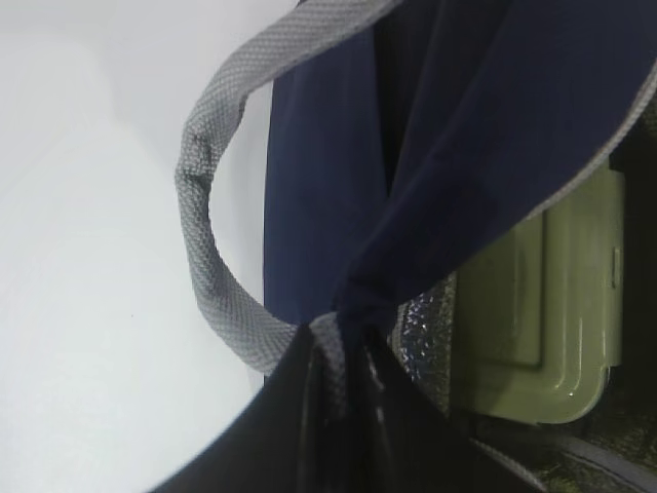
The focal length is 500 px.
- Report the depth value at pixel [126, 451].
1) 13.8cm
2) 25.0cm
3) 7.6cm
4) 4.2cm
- 2
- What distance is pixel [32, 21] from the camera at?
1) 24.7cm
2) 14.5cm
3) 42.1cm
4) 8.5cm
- 1
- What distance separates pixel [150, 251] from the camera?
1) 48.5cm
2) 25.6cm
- 2
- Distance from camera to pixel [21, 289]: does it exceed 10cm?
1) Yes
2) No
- 1
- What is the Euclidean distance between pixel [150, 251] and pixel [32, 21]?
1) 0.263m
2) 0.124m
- 2
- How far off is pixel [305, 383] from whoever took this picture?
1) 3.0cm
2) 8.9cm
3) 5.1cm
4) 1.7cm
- 2
